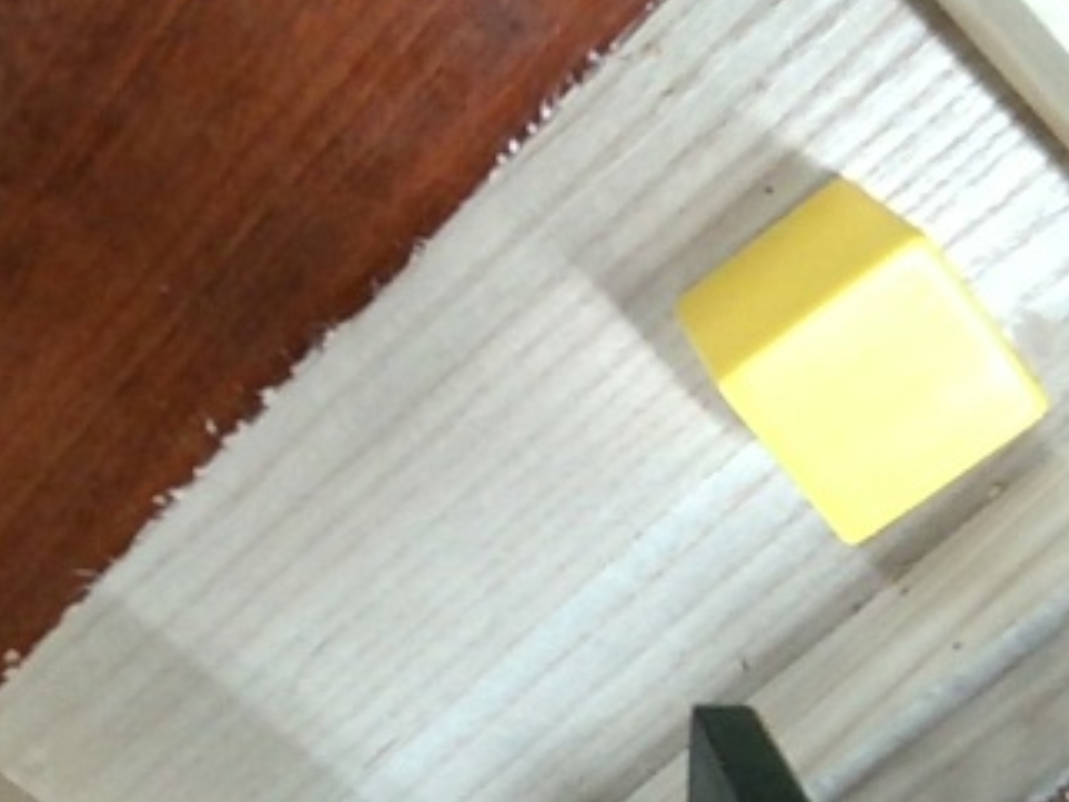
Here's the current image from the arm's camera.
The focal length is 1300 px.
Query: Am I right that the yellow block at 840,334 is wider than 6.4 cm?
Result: Nope
